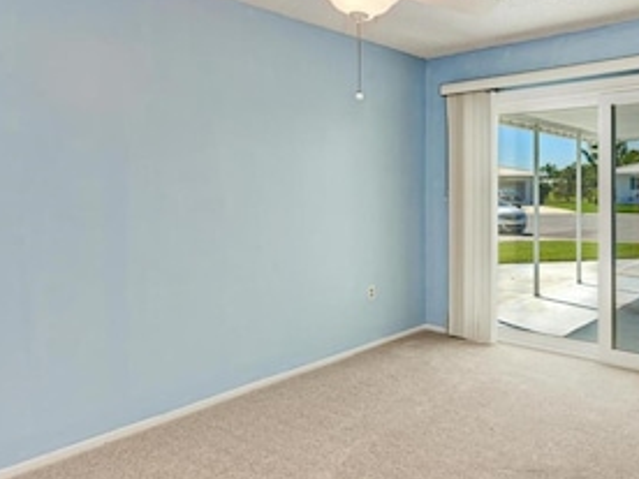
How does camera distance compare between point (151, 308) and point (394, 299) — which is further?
point (394, 299)

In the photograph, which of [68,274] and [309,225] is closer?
[68,274]

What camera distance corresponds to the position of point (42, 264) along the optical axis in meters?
3.05

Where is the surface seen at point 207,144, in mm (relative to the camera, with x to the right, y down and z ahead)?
(-650, -606, 3597)

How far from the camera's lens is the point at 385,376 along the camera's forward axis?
403 cm

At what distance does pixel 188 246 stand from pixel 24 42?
1.35 meters

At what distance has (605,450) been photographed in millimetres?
2741

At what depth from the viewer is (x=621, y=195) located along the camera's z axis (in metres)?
3.86

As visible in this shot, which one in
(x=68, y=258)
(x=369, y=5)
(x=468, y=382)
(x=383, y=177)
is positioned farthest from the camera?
(x=383, y=177)

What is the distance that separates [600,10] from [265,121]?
2388mm

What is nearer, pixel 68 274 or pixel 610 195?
pixel 68 274

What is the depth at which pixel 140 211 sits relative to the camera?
3.37m

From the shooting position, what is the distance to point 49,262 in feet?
10.1

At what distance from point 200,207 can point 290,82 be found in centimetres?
110

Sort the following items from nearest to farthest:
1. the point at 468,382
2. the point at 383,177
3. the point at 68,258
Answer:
the point at 68,258 < the point at 468,382 < the point at 383,177

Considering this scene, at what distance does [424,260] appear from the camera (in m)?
5.11

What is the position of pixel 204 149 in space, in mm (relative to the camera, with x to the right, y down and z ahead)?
(-661, -576, 3589)

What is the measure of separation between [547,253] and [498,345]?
917 mm

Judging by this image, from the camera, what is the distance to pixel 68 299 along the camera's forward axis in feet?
10.3

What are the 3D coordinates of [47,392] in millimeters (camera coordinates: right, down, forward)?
(-1270, 714, 3123)

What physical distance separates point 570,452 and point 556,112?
8.82ft

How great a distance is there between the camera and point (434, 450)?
2.91 meters

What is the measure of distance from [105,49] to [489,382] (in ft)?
10.1
